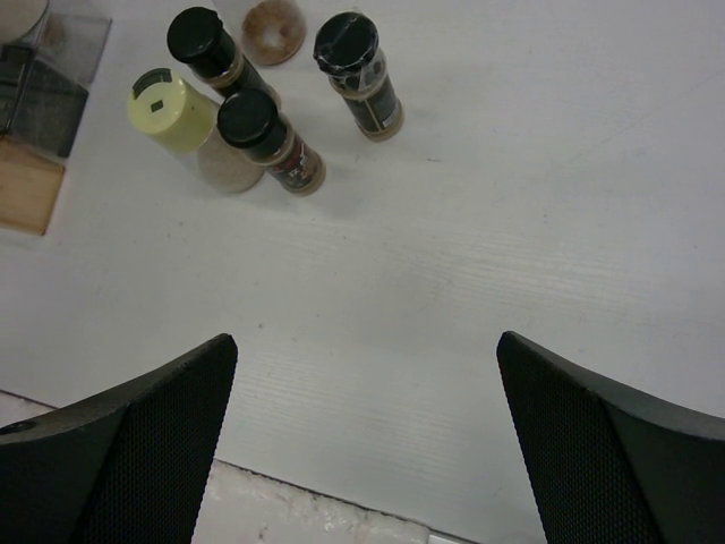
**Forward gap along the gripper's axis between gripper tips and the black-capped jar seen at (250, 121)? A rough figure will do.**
about 17cm

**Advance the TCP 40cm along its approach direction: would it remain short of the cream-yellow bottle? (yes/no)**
no

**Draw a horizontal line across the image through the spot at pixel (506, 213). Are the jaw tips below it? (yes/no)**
yes

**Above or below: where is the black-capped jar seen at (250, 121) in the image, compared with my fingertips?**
above

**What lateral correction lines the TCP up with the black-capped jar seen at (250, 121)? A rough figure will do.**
7cm to the left

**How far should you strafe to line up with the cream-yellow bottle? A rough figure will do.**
13cm to the left

